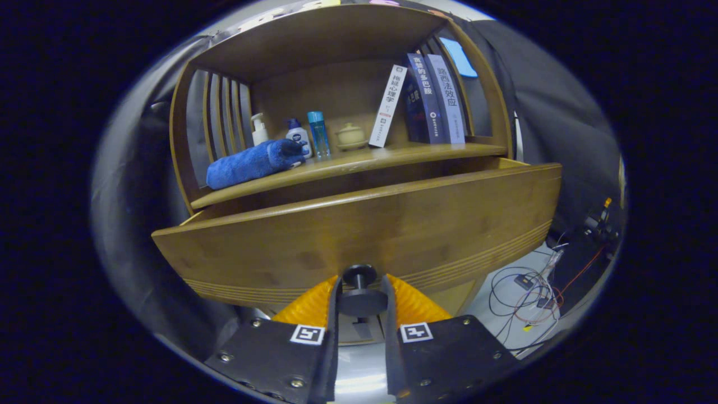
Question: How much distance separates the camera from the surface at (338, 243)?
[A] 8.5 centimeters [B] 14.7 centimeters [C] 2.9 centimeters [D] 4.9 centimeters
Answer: [B] 14.7 centimeters

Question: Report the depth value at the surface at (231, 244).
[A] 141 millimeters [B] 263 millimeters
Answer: [A] 141 millimeters

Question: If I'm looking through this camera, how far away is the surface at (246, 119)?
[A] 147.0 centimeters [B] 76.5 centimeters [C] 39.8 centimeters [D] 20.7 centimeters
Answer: [C] 39.8 centimeters

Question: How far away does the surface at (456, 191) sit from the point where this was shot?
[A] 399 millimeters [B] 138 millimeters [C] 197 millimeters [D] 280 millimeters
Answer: [B] 138 millimeters

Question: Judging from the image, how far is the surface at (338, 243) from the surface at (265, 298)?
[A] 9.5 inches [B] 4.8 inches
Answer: [B] 4.8 inches

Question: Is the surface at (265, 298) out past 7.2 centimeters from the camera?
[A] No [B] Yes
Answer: [B] Yes

